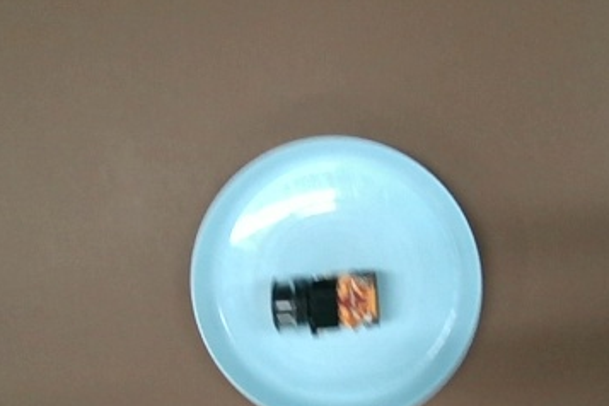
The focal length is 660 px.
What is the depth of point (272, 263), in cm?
43.7
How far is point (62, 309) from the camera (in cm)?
45.7
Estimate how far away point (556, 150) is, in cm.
41.7
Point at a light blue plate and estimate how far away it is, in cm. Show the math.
Position in the image: (328, 205)
Edge pixels: (191, 283), (481, 283)
Apparent size = 481 - 191 = 290 px
Actual size ≈ 18.6 cm
Depth = focal length · actual size / apparent size = 660 · 18.6 / 290 = 42.3 cm
